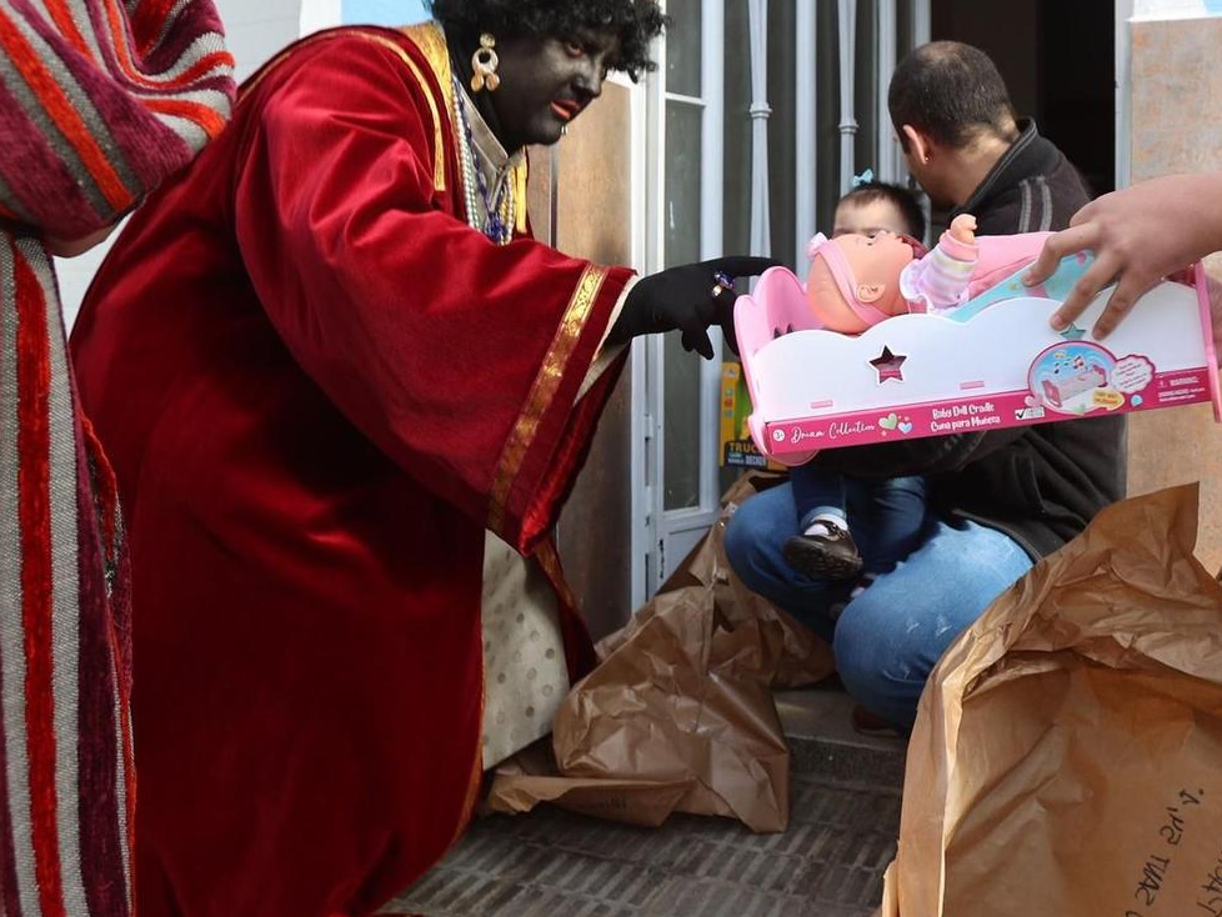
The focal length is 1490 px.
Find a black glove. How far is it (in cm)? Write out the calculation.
Pixel: (687, 300)
Edge pixels: (615, 327), (775, 265)
Size in pixels = √((775 − 615)² + (327 − 265)²) = 172 px
Actual size ≈ 16.5 cm
Distance from the camera = focal length × actual size ÷ size in pixels = 1490 × 16.5 ÷ 172 = 142.9 cm
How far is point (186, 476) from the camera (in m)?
1.587
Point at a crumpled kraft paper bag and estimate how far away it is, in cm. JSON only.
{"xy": [1202, 837], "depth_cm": 120.9}
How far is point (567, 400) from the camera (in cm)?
142.8
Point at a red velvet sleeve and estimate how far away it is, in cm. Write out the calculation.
Pixel: (417, 290)
Edge pixels: (273, 80), (557, 510)
Size in pixels = √((557 − 273)² + (510 − 80)²) = 515 px
Actual size ≈ 49.8 cm
Distance from the camera = focal length × actual size ÷ size in pixels = 1490 × 49.8 ÷ 515 = 144.1 cm
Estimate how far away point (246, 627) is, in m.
1.606
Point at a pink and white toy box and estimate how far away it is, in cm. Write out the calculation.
Pixel: (965, 365)
Edge pixels: (745, 380), (1210, 345)
Size in pixels = √((1210 − 745)² + (380 − 345)²) = 466 px
Actual size ≈ 36.0 cm
Distance from the camera = focal length × actual size ÷ size in pixels = 1490 × 36.0 ÷ 466 = 115.1 cm
